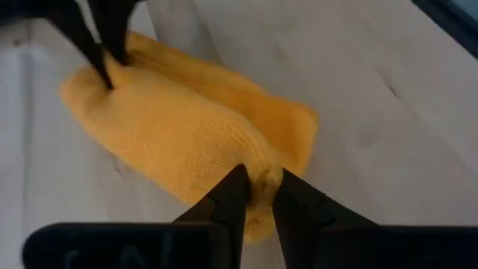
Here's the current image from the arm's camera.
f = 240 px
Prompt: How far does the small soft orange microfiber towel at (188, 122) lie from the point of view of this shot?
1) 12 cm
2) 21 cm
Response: 1

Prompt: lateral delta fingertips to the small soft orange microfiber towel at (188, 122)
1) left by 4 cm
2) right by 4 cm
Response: 1

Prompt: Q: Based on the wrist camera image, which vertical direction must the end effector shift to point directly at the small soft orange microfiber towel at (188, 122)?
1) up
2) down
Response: 1

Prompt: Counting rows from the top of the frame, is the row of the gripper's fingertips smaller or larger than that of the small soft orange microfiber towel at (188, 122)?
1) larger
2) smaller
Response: 1

